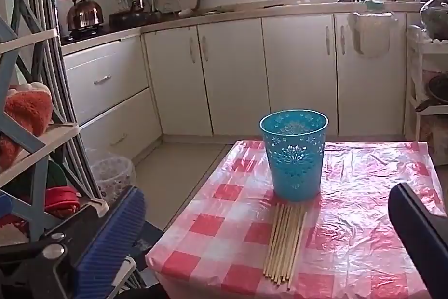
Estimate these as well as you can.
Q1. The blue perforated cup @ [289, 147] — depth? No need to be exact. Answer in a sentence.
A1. From the look of it, the blue perforated cup @ [289, 147] is 0.53 m from the camera.

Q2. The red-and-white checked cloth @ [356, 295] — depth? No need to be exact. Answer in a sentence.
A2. From the look of it, the red-and-white checked cloth @ [356, 295] is 0.33 m from the camera.

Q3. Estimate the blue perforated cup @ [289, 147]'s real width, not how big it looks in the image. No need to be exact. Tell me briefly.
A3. Width-wise, the blue perforated cup @ [289, 147] comes in at 0.11 m.

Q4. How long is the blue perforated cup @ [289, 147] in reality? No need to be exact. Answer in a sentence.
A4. The longest side of the blue perforated cup @ [289, 147] is approximately 0.19 m.

